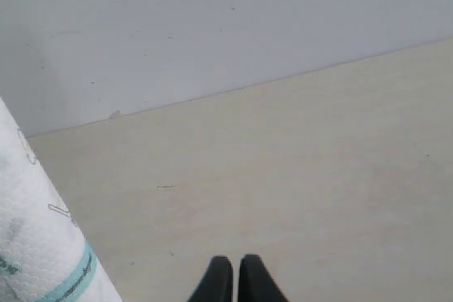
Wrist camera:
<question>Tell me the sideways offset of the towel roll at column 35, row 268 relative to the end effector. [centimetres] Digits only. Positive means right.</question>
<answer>-12.8</answer>
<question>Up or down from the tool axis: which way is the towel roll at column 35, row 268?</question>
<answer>down</answer>
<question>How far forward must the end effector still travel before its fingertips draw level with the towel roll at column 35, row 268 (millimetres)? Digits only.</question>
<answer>123</answer>
